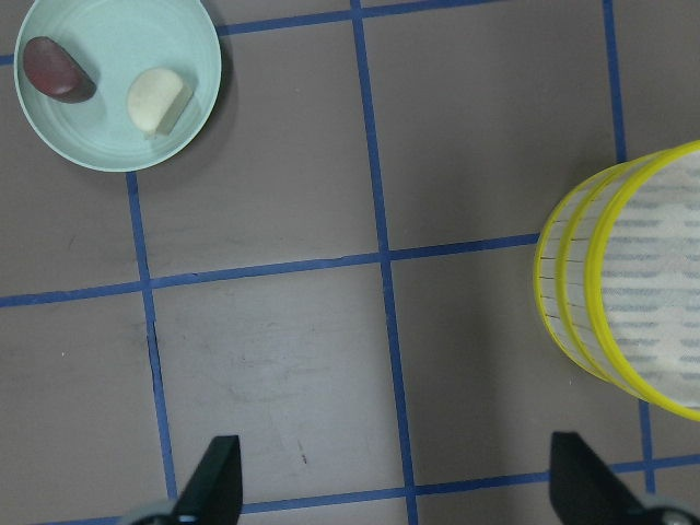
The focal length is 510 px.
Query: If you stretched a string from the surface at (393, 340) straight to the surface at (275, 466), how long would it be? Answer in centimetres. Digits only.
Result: 17.5
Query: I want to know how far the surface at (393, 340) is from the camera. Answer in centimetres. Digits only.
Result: 50.4
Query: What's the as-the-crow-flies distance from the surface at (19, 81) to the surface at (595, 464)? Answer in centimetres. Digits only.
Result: 56.2
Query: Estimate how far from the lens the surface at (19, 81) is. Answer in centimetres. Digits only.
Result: 47.7
